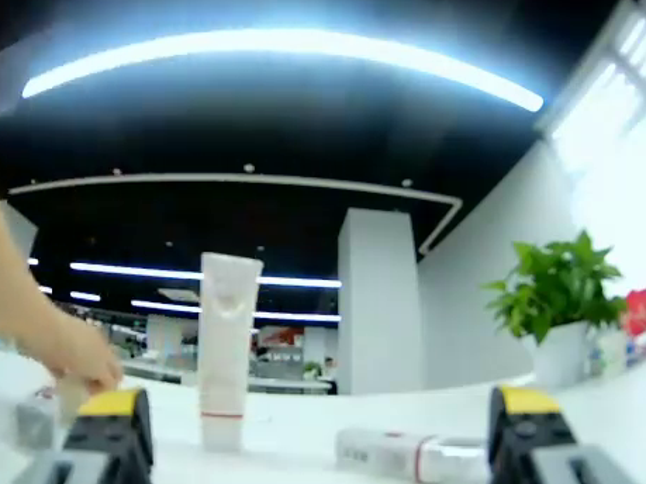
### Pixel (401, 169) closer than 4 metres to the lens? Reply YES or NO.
YES

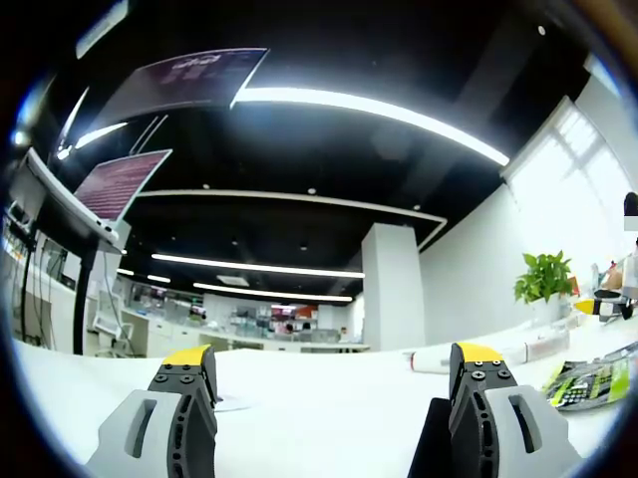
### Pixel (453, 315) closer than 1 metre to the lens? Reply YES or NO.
NO

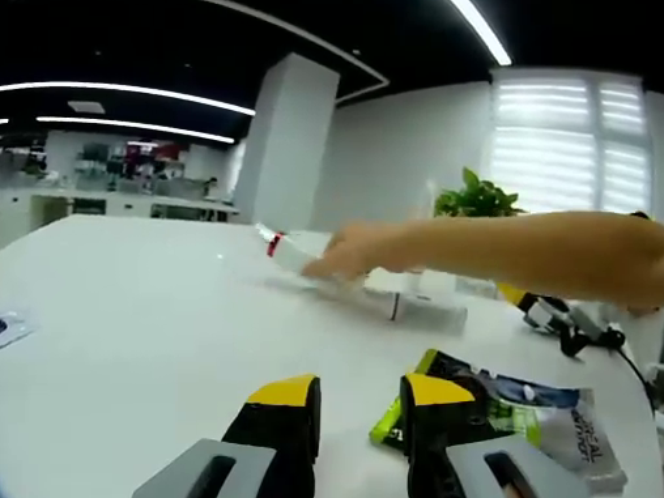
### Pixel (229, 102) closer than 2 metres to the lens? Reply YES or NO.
NO

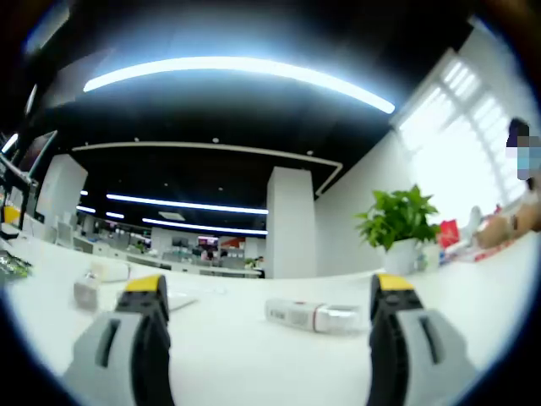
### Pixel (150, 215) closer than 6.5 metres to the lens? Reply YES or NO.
YES

